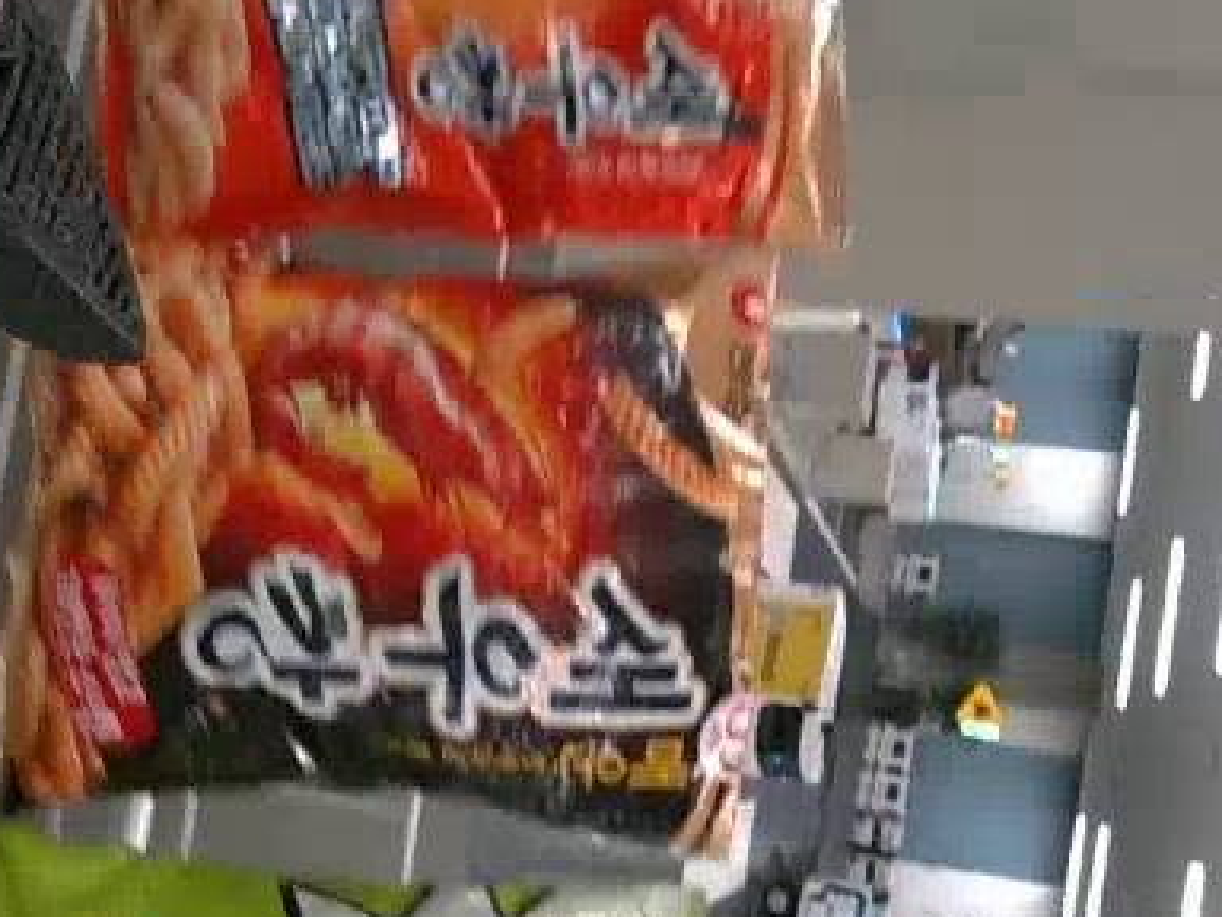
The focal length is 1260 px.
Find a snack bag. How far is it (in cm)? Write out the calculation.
Pixel: (466, 65)
Endpoints: (100, 68), (838, 68)
Apparent size = 838 - 100 = 738 px
Physical size: about 20.6 cm
Distance = focal length * physical size / apparent size = 1260 * 20.6 / 738 = 35.2 cm
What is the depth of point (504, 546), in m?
0.326
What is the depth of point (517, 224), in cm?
37.0
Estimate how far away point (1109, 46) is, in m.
1.347
